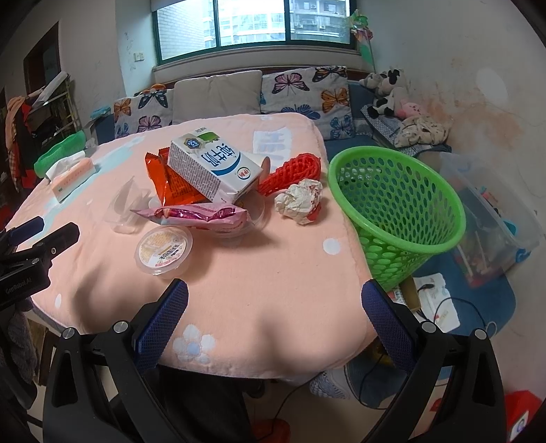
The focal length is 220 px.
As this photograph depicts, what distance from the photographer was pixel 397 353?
0.209 feet

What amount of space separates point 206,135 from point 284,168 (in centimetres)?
11.1

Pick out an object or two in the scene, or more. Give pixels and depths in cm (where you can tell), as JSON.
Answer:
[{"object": "pink snack wrapper", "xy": [200, 215], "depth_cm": 19.6}, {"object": "green perforated plastic basket", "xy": [406, 219], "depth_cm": 44.1}, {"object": "printed lid", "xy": [165, 252], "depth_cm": 20.3}, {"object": "orange foil snack wrapper", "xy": [172, 184], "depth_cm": 25.1}, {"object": "red foam net sleeve", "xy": [291, 171]}, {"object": "crumpled white paper ball", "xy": [299, 201], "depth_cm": 24.0}]

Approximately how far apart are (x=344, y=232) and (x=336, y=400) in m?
0.54

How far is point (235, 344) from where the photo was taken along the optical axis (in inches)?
6.57

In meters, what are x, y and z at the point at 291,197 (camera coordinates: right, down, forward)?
(0.021, -0.028, 0.244)

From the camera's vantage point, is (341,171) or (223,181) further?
(341,171)

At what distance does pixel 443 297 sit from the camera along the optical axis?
0.43 m

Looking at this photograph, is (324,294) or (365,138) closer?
(324,294)

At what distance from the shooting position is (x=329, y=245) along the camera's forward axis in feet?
0.80

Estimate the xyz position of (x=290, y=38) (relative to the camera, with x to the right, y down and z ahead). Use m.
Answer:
(0.166, -1.772, 1.512)

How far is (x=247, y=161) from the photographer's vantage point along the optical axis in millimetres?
262

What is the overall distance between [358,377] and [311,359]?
336 mm

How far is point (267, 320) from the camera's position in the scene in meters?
0.18

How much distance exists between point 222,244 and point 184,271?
5.7 centimetres

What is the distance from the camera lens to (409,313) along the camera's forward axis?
72mm

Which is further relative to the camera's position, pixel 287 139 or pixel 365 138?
pixel 365 138

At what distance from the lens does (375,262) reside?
30.7cm
